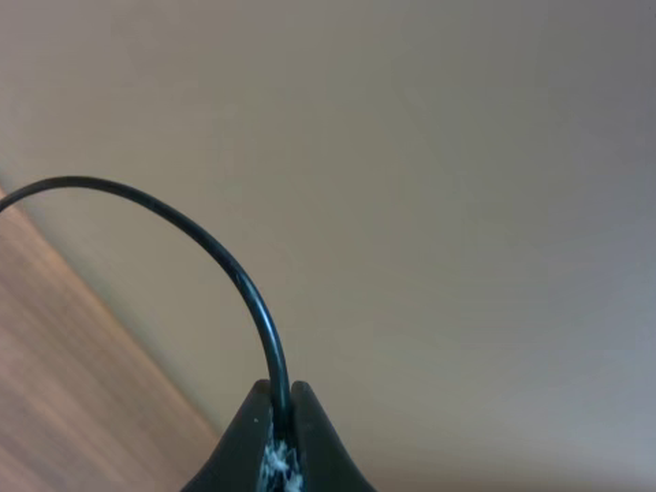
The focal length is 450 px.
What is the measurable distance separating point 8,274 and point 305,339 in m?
0.399

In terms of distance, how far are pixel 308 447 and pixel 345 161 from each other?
45.5 centimetres

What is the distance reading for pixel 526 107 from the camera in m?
0.462

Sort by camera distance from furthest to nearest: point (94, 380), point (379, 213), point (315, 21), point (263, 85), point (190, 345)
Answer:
point (190, 345) > point (94, 380) > point (379, 213) > point (263, 85) > point (315, 21)

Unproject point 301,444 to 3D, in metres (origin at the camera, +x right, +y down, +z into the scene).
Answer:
(-0.004, 0.030, 0.065)

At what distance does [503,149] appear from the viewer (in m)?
0.484

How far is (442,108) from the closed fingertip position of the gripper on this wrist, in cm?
43.0

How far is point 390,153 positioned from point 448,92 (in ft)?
0.275

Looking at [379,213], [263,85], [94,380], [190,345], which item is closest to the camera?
[263,85]

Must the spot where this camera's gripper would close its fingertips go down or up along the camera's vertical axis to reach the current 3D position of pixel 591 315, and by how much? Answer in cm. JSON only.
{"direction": "down", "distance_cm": 5.2}

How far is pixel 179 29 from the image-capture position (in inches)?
17.42

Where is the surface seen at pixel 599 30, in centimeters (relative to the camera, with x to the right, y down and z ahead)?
(24.5, -19.6, 42.5)

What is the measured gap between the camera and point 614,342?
597 mm

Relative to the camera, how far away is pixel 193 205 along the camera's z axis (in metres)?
0.542

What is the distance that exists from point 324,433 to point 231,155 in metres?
0.471

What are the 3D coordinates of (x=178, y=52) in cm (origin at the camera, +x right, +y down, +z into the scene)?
(-15.8, -20.4, 45.4)

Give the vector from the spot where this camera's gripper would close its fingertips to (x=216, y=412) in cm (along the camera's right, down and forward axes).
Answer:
(-17.9, 24.7, 63.7)

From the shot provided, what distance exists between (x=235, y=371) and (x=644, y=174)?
57.6 cm

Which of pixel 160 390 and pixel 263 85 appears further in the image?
pixel 160 390

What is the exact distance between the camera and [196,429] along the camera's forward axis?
2.365ft

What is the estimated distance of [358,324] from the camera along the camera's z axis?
614 mm

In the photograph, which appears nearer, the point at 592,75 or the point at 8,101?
the point at 592,75

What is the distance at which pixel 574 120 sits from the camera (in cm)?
46.6

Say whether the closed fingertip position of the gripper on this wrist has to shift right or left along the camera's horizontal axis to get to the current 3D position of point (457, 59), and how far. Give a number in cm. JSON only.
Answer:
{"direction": "right", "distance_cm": 13.4}

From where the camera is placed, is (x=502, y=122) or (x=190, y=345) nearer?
(x=502, y=122)

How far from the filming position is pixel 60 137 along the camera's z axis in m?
0.509

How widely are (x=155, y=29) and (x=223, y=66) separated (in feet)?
0.260
